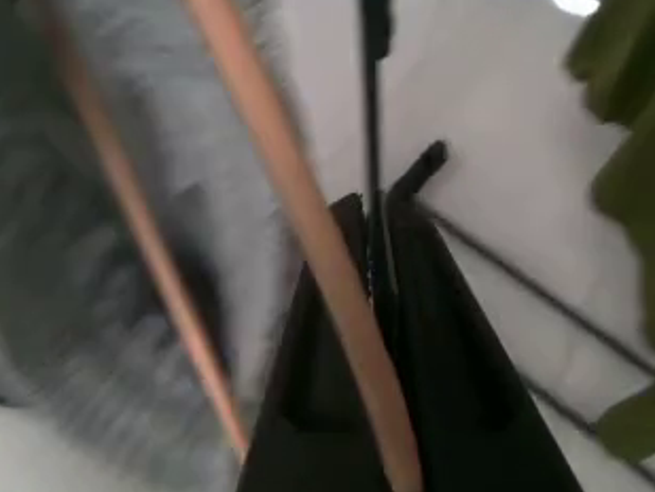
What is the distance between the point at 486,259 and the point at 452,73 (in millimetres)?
416

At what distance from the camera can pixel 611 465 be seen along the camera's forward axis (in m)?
1.071

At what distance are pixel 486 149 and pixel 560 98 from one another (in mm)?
192

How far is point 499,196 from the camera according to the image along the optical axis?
1.277 meters

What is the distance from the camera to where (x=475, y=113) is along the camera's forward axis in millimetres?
1356

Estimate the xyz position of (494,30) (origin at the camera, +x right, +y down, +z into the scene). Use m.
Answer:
(0.353, -0.455, 1.436)

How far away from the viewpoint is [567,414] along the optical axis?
110.2 cm

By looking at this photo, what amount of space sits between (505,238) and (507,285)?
0.090 metres

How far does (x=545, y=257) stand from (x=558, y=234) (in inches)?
2.11

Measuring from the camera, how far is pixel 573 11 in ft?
4.706

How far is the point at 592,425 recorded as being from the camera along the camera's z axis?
1.095 m

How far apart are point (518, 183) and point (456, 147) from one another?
136mm

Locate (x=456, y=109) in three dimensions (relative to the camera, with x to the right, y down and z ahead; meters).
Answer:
(0.258, -0.275, 1.361)

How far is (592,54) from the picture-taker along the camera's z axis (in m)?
0.785

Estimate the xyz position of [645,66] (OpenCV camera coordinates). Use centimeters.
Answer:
(31.0, -17.5, 66.5)

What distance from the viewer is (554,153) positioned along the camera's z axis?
1.307 metres

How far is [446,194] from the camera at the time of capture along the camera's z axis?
1.286 m
